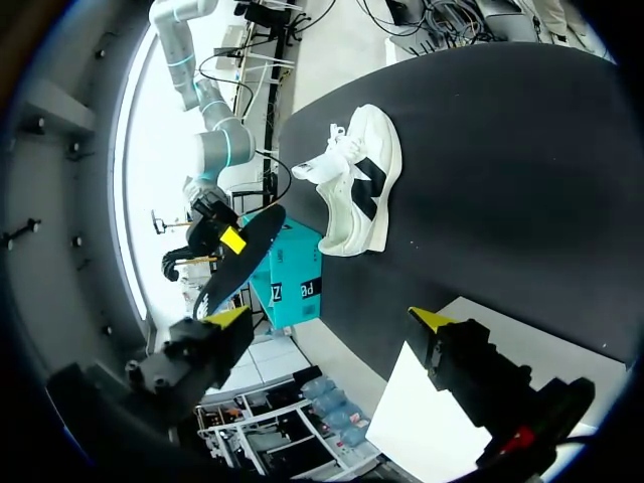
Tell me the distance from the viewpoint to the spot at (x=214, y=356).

The depth is 6.2 cm.

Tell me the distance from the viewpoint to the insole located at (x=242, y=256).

The depth is 28.6 cm.

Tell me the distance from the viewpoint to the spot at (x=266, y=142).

The depth is 312.1 cm.

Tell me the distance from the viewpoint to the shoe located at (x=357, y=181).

The depth is 33.7 cm.

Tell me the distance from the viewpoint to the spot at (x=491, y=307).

The depth is 22.5 cm.

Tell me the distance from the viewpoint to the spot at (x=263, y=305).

The depth is 70.8 cm.

